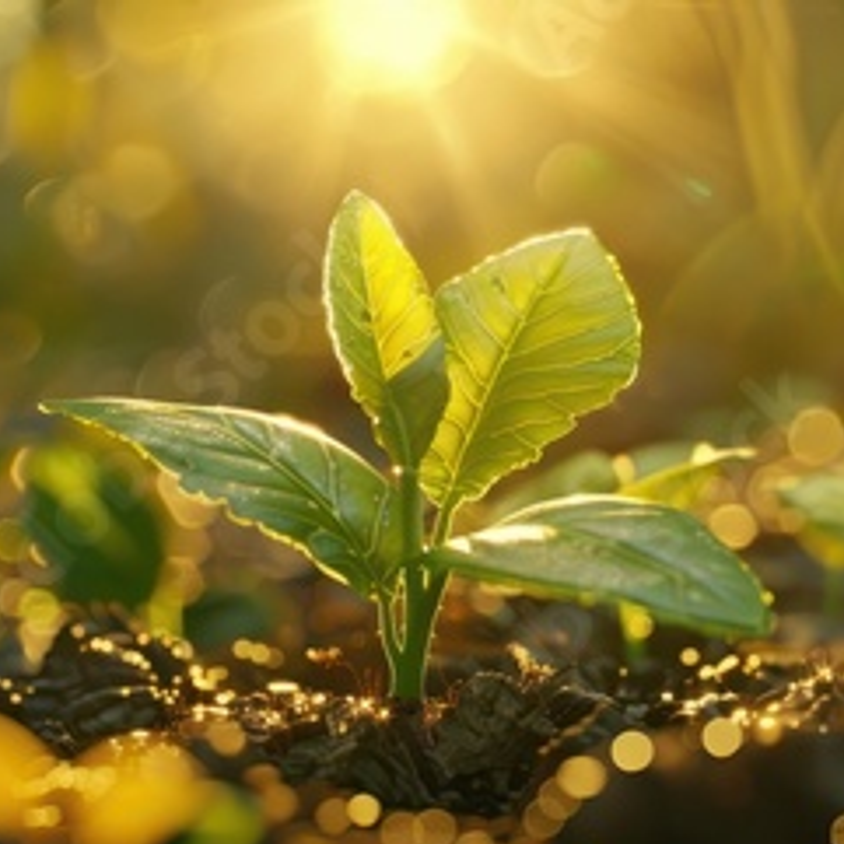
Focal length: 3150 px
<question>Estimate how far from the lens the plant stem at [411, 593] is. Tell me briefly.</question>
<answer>Around 38.4 cm.</answer>
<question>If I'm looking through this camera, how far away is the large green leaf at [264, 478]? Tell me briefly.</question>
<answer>It's roughly 37.4 cm from the lens.</answer>
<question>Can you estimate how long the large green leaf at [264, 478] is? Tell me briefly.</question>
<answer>around 4.6 cm</answer>
